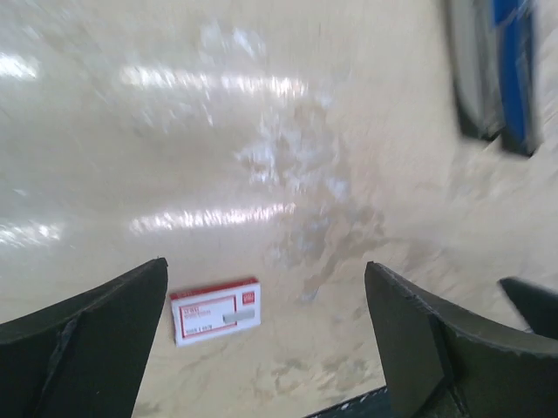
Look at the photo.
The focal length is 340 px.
Input: How far would my fingertips travel in a straight line to get to the white box seen at 212,311 in cm? Format: JSON
Output: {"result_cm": 12.9}
Input: Compared with the jaws, is the red label seen at 248,298 on the left or the right? Format: JSON
Output: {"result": "left"}
Input: What's the forward offset of the red label seen at 248,298 from the fingertips along the tool axis in cm? Format: JSON
Output: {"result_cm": 4.7}
